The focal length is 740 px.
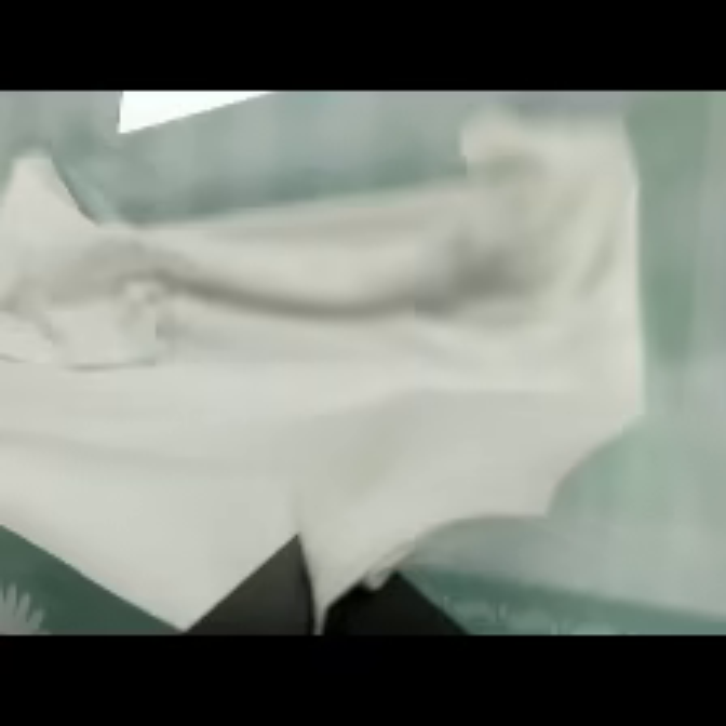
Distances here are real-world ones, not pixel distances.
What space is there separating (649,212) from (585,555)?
17.7 centimetres

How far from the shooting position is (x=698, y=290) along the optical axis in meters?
0.36

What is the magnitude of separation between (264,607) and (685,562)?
0.967 feet

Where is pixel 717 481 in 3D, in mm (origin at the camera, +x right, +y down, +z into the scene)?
(193, 37, 357)

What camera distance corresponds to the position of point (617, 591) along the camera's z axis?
0.38 m

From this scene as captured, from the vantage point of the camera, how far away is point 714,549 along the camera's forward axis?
14.03 inches

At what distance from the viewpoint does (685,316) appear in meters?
0.36

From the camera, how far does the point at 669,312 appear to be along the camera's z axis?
368mm

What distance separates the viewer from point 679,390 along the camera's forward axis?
366 mm

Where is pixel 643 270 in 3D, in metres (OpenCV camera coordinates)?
(0.164, -0.066, 0.372)

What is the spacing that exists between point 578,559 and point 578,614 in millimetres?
28

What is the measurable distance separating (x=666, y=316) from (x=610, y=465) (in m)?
0.08

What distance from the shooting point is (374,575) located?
16.2 centimetres

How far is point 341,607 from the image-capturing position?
0.16 m

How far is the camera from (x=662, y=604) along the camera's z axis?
14.43 inches

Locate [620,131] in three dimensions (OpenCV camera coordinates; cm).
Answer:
(15.4, -13.7, 37.5)

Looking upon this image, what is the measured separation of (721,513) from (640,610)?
62 millimetres

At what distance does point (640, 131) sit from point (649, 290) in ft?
0.26
